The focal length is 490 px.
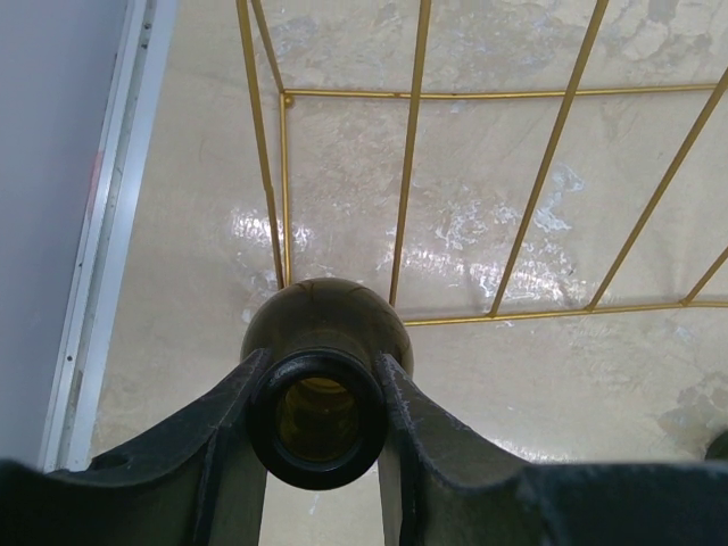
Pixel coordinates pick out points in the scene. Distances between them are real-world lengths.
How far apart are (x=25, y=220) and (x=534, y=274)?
1.346 feet

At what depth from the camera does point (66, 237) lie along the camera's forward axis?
414mm

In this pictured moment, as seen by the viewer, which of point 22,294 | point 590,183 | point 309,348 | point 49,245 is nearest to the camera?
point 309,348

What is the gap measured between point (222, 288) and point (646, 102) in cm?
39.9

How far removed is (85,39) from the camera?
38.6cm

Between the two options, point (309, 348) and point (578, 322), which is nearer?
point (309, 348)

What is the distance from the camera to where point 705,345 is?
17.25 inches

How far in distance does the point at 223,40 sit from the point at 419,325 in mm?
291

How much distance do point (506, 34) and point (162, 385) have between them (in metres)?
0.42

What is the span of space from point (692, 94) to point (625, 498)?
0.51m

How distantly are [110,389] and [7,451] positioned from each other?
92 millimetres

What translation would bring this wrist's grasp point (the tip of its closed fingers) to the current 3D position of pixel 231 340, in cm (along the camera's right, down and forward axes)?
(-10.1, 3.2, 26.5)

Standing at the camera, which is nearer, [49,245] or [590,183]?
[49,245]

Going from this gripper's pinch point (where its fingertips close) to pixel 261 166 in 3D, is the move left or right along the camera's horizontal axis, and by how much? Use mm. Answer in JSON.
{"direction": "left", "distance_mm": 69}

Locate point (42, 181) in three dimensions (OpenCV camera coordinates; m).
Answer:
(-0.250, -0.071, 0.371)

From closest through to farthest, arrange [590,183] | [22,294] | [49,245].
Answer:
1. [22,294]
2. [49,245]
3. [590,183]

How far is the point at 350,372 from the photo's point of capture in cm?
11.5

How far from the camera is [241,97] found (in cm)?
40.6

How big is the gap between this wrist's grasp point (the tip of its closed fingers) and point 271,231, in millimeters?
269

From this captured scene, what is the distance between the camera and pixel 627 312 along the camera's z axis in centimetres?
43.2

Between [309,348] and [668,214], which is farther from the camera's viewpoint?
[668,214]

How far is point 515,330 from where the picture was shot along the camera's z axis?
0.43 meters

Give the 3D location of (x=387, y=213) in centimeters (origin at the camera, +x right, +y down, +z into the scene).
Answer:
(1.9, -5.1, 41.7)

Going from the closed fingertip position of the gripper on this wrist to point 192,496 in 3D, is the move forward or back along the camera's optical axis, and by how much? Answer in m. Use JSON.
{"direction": "back", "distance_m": 0.108}

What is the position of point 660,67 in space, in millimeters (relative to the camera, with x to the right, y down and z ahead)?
(256, -177, 427)

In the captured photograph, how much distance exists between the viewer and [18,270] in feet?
1.19

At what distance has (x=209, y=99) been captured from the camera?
40.5 cm
